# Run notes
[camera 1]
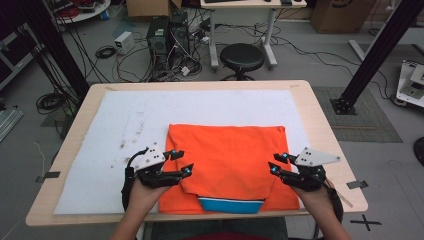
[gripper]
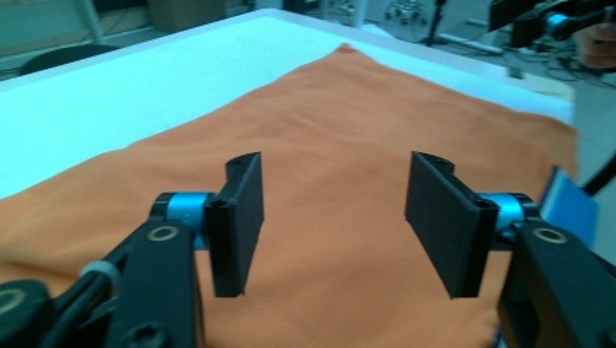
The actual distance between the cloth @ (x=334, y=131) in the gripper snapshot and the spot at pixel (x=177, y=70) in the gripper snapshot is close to 0.224 meters.
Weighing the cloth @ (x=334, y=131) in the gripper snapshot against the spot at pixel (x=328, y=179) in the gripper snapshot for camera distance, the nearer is the spot at pixel (x=328, y=179) in the gripper snapshot.
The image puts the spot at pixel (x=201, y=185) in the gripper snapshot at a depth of 0.236 meters.
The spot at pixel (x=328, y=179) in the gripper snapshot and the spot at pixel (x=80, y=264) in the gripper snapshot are 0.170 meters apart.
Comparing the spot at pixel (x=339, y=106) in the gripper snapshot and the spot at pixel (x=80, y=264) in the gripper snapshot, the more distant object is the spot at pixel (x=339, y=106) in the gripper snapshot.
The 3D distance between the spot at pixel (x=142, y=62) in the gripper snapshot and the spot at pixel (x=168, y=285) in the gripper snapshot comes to 0.420 meters.
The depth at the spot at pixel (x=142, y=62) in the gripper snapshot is 0.399 meters.
